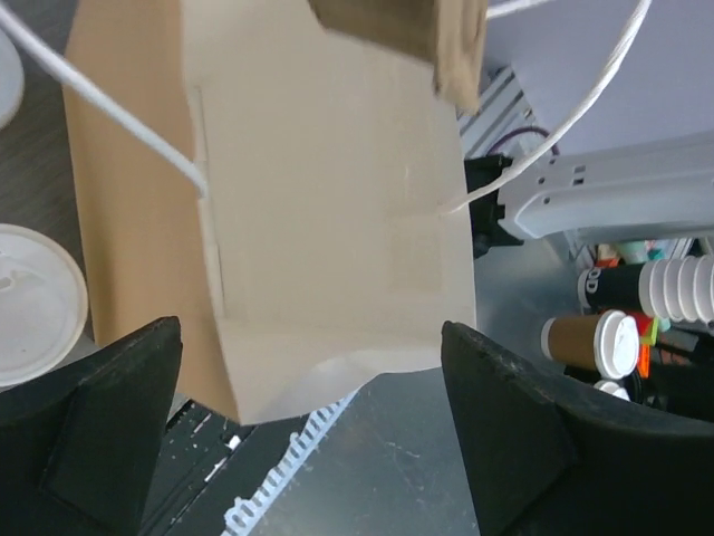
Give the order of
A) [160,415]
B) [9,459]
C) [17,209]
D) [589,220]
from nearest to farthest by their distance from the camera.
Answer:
[9,459] → [160,415] → [17,209] → [589,220]

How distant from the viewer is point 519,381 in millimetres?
97

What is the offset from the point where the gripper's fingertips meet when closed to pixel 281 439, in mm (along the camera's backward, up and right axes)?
(-304, -144, -57)

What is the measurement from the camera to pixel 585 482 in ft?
0.241

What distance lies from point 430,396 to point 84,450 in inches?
20.80

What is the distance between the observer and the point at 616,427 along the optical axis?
2.67 inches

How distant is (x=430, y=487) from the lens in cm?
57.7

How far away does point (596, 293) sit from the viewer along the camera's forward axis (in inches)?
30.64

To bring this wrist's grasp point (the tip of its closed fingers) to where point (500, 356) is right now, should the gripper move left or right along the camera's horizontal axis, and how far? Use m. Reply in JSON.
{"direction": "right", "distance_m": 0.047}

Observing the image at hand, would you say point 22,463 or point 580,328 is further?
point 580,328

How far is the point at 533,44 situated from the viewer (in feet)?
2.188

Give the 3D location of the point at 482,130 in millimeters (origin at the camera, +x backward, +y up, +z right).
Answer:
(-663, 185, 167)

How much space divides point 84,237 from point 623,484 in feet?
1.169

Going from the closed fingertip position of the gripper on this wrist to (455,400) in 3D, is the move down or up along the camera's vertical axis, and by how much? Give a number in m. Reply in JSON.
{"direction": "down", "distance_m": 0.018}

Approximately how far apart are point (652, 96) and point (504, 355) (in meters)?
0.660

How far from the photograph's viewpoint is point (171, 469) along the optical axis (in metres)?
0.389

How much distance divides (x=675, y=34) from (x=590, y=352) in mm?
391

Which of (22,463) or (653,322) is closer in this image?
(22,463)

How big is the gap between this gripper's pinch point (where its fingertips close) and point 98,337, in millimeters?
238

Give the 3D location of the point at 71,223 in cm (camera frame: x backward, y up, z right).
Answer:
(-34.9, 3.4, -21.7)

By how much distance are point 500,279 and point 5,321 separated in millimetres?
578

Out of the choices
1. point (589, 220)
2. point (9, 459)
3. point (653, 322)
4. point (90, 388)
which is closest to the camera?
point (9, 459)

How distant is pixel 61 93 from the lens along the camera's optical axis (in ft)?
1.137

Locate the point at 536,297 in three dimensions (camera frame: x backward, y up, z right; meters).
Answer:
(-0.727, -0.043, 0.260)

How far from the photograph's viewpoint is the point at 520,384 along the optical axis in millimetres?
95

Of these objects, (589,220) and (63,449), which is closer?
(63,449)
